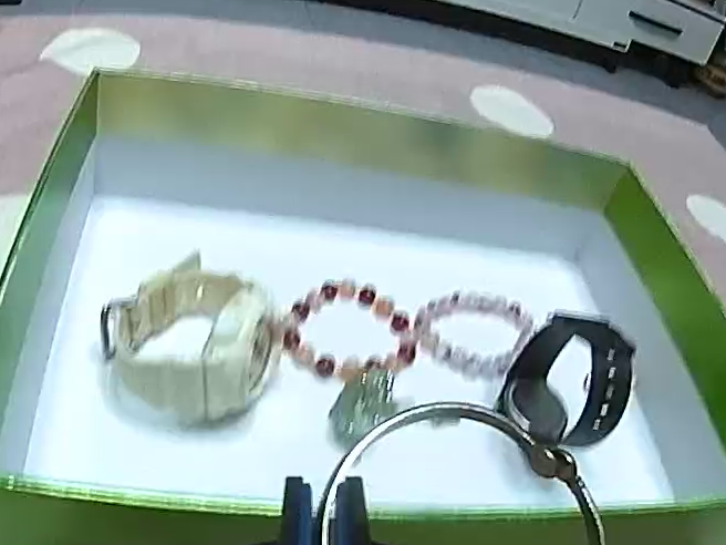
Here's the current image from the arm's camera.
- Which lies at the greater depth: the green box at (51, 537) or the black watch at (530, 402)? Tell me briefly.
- Looks like the black watch.
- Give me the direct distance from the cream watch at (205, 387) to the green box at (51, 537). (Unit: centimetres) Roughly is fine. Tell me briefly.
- About 8 cm.
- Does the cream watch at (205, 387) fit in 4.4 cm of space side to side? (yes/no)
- no
